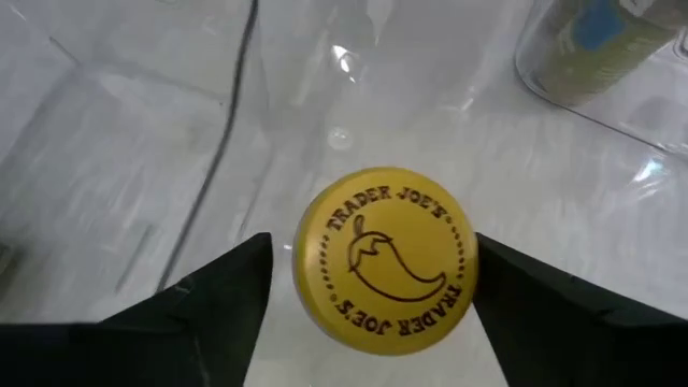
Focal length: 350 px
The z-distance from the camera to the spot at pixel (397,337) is 9 cm.
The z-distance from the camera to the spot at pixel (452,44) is 24 cm.
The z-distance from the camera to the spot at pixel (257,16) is 24 cm.
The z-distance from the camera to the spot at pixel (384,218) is 9 cm.
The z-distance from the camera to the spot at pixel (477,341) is 19 cm.
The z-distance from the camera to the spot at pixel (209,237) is 20 cm.
